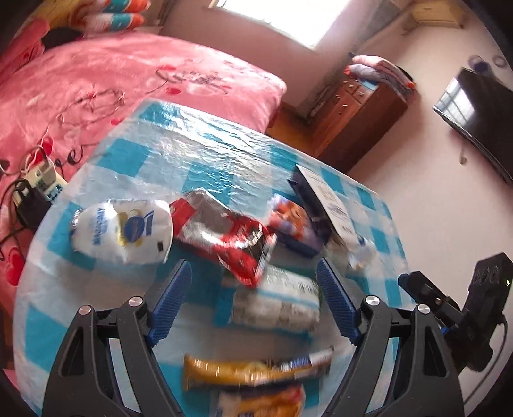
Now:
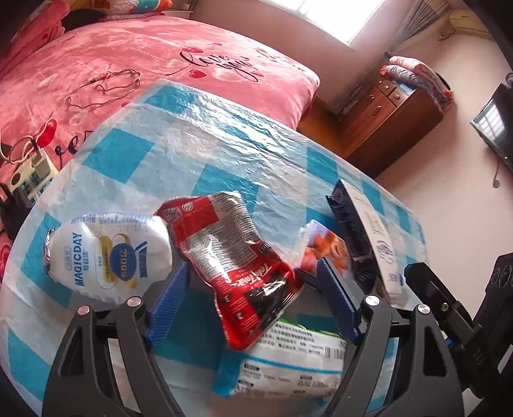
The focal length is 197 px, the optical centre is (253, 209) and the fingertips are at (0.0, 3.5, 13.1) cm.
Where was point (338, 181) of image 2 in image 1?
[295, 167]
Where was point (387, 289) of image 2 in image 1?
[342, 238]
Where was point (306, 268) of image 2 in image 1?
[274, 225]
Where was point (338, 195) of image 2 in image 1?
[296, 177]
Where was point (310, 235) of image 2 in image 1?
[274, 204]
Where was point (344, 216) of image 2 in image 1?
[301, 191]
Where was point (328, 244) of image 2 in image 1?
[289, 209]
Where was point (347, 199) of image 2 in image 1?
[302, 178]
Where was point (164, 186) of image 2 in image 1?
[165, 178]
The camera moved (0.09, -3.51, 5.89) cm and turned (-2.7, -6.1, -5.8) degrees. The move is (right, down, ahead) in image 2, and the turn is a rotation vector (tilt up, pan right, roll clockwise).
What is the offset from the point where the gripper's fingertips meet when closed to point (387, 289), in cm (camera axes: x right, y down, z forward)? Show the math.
Match in image 1: (342, 238)
Lens distortion: too large to triangulate
Estimated depth ≈ 11.9 cm
Right of the camera ≈ 10.6 cm
Down from the camera ≈ 6.3 cm
From the fingertips = (right, down, depth) − fingertips = (10.6, 6.3, 11.9) − (0.0, 3.5, 13.1) = (10.6, 2.8, -1.2) cm
If I closed now, would that point be between the fingertips? no
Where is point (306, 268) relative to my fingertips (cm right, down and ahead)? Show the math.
Match in image 1: (274, 225)
Lens distortion: too large to triangulate
Estimated depth ≈ 14.0 cm
Right of the camera ≈ 4.0 cm
Down from the camera ≈ 4.4 cm
From the fingertips = (right, down, depth) − fingertips = (4.0, 4.4, 14.0) − (0.0, 3.5, 13.1) = (4.0, 0.9, 0.9) cm
If I closed now, would that point be between the fingertips? maybe
